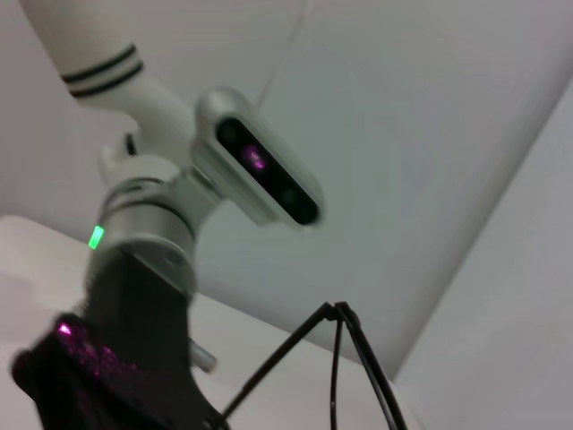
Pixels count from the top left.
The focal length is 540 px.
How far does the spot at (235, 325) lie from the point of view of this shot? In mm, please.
780
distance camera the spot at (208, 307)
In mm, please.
785
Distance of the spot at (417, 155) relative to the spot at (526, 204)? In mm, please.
155
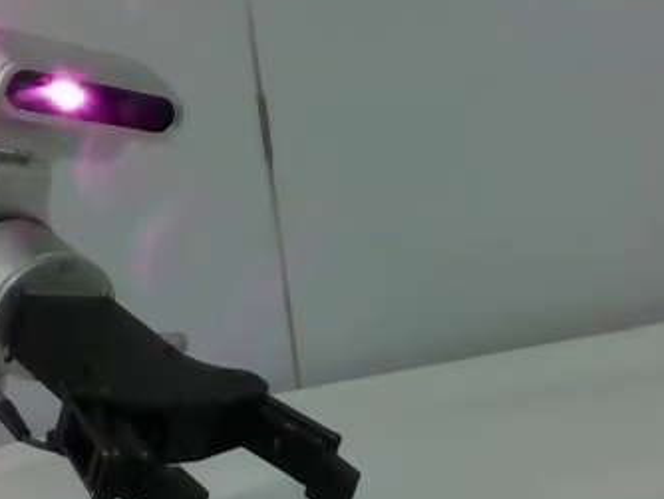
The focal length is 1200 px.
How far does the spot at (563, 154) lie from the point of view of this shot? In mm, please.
880
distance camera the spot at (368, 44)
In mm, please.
822
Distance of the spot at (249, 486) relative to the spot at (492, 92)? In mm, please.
348
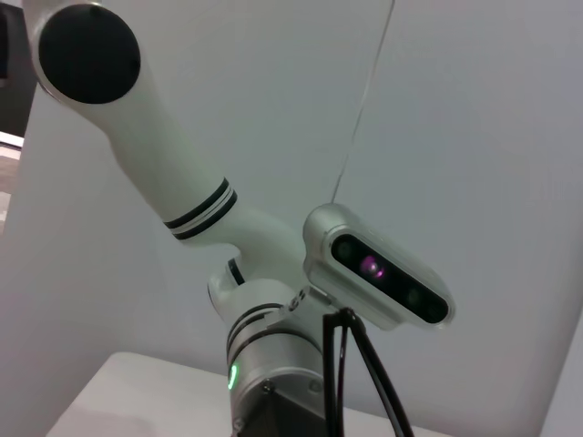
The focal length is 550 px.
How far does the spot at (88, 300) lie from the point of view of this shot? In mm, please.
723
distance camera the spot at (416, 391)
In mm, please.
792
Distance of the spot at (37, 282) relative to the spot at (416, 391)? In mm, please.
535
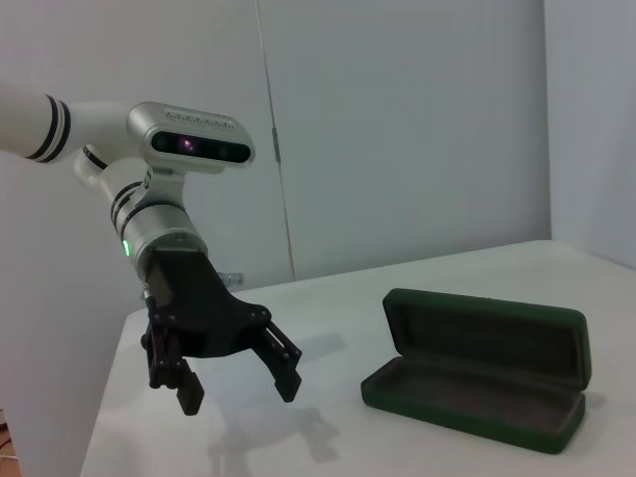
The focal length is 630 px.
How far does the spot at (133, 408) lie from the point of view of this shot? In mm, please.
558
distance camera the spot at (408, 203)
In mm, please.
881
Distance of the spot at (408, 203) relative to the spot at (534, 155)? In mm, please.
194
